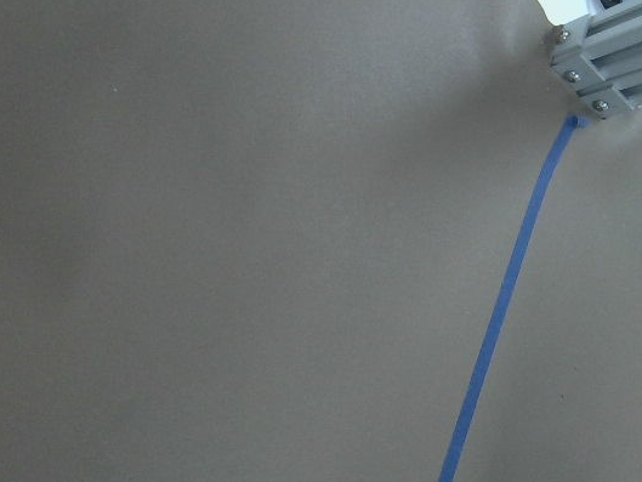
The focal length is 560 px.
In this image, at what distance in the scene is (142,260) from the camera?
0.235 meters

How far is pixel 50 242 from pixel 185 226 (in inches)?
2.04

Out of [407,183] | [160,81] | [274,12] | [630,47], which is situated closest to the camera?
[160,81]

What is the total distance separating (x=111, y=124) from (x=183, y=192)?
3.9cm

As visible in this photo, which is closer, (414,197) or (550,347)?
(414,197)

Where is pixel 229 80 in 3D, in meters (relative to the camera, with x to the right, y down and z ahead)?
(-0.041, -0.072, 0.257)

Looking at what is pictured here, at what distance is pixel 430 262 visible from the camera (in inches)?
12.05

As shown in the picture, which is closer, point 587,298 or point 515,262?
point 515,262

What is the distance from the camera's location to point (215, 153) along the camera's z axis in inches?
9.91

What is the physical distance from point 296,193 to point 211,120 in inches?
2.01

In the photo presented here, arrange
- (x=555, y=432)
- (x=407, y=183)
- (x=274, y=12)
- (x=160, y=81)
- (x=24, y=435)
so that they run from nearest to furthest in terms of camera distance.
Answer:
(x=24, y=435), (x=160, y=81), (x=274, y=12), (x=407, y=183), (x=555, y=432)

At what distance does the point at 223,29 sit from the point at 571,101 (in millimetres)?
236

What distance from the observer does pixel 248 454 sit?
0.826 feet

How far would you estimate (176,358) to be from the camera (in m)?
0.239

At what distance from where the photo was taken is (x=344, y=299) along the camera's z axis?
0.916 feet

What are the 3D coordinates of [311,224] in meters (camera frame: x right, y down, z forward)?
(-0.005, -0.008, 0.272)

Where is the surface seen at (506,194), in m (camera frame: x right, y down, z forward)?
(0.112, -0.028, 0.336)

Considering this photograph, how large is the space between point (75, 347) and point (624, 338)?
1.142 ft

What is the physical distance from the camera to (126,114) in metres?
0.235

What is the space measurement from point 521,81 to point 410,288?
15.3cm

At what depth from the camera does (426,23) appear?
1.025ft

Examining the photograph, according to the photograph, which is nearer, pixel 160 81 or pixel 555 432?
pixel 160 81

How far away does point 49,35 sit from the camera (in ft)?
0.729
